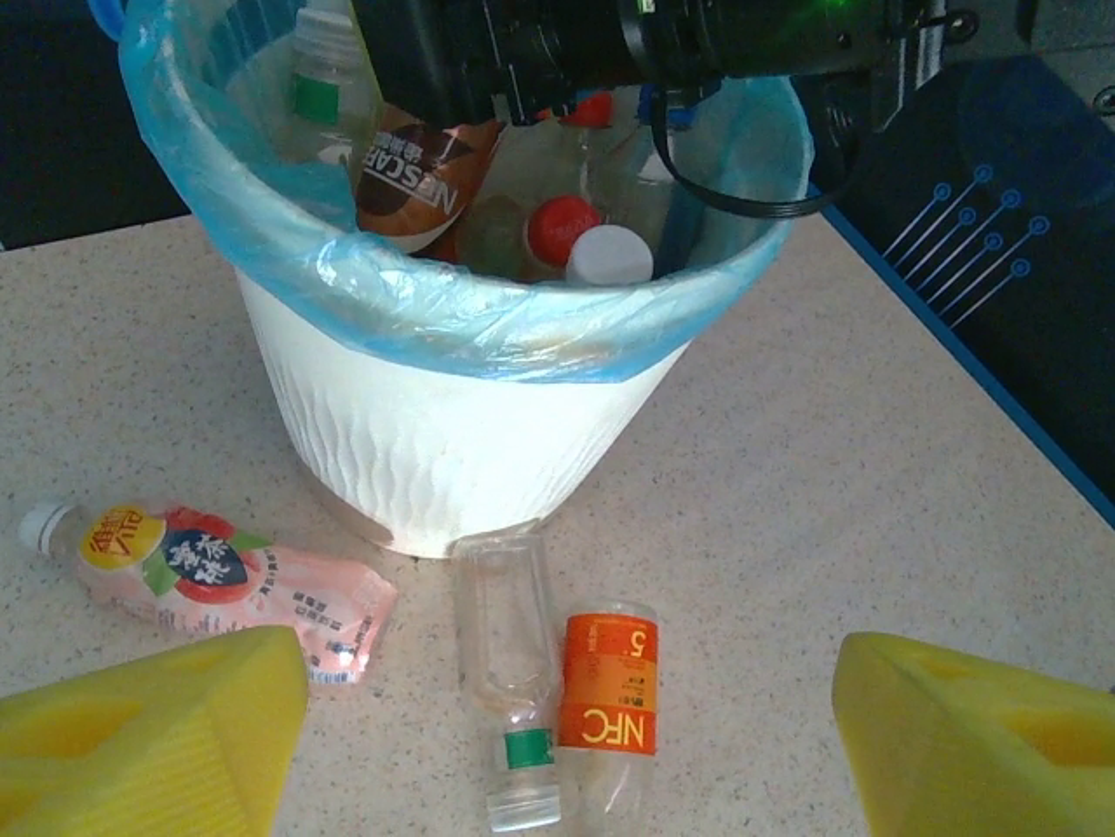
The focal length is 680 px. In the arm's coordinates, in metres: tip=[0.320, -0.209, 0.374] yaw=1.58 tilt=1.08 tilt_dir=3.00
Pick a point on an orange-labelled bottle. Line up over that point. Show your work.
Orange-labelled bottle: pixel (607, 689)
Spot straight below the gripper: (400, 816)
Offset right in the image ~ 0.105 m
Offset up in the image ~ 0.063 m
Image right, in the arm's axes = (cos(yaw), sin(yaw)) = (cos(1.58), sin(1.58)) = (-0.009, 1.000)
Image up, in the arm's axes = (-sin(yaw), cos(yaw)) = (-1.000, -0.009)
Move = offset right * image right + offset up * image up = 0.105 * (-0.009, 1.000) + 0.063 * (-1.000, -0.009) = (-0.064, 0.104) m
New position = tip + move = (0.320, -0.209) + (-0.064, 0.104) = (0.256, -0.105) m
Distance to move = sqrt((-0.064)**2 + 0.104**2) = 0.122 m
Lined up already (within 0.02 m)? 0.122 >= 0.02, so no
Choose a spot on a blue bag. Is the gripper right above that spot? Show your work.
Blue bag: pixel (436, 288)
Spot straight below the gripper: (400, 816)
Offset right in the image ~ -0.025 m (as if seen from straight overhead; perspective puts the point's pixel right of the landing spot)
Offset up in the image ~ 0.126 m
Image right, in the arm's axes = (cos(yaw), sin(yaw)) = (cos(1.58), sin(1.58)) = (-0.009, 1.000)
Image up, in the arm's axes = (-sin(yaw), cos(yaw)) = (-1.000, -0.009)
Move = offset right * image right + offset up * image up = -0.025 * (-0.009, 1.000) + 0.126 * (-1.000, -0.009) = (-0.126, -0.026) m
New position = tip + move = (0.320, -0.209) + (-0.126, -0.026) = (0.194, -0.235) m
Distance to move = sqrt((-0.126)**2 + (-0.026)**2) = 0.129 m
Lined up (within 0.02 m)? 0.129 >= 0.02, so no
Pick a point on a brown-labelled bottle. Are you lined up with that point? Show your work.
Brown-labelled bottle: pixel (415, 175)
Spot straight below the gripper: (400, 816)
Offset right in the image ~ -0.042 m (as if seen from straight overhead; perspective puts the point's pixel right of the landing spot)
Offset up in the image ~ 0.238 m
Image right, in the arm's axes = (cos(yaw), sin(yaw)) = (cos(1.58), sin(1.58)) = (-0.009, 1.000)
Image up, in the arm's axes = (-sin(yaw), cos(yaw)) = (-1.000, -0.009)
Move = offset right * image right + offset up * image up = -0.042 * (-0.009, 1.000) + 0.238 * (-1.000, -0.009) = (-0.238, -0.044) m
New position = tip + move = (0.320, -0.209) + (-0.238, -0.044) = (0.082, -0.253) m
Distance to move = sqrt((-0.238)**2 + (-0.044)**2) = 0.242 m
Lined up (within 0.02 m)? 0.242 >= 0.02, so no
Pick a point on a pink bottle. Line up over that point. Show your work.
Pink bottle: pixel (209, 576)
Spot straight below the gripper: (400, 816)
Offset right in the image ~ -0.121 m
Offset up in the image ~ 0.106 m
Image right, in the arm's axes = (cos(yaw), sin(yaw)) = (cos(1.58), sin(1.58)) = (-0.009, 1.000)
Image up, in the arm's axes = (-sin(yaw), cos(yaw)) = (-1.000, -0.009)
Move = offset right * image right + offset up * image up = -0.121 * (-0.009, 1.000) + 0.106 * (-1.000, -0.009) = (-0.105, -0.122) m
New position = tip + move = (0.320, -0.209) + (-0.105, -0.122) = (0.215, -0.331) m
Distance to move = sqrt((-0.105)**2 + (-0.122)**2) = 0.161 m
Lined up already (within 0.02 m)? 0.161 >= 0.02, so no
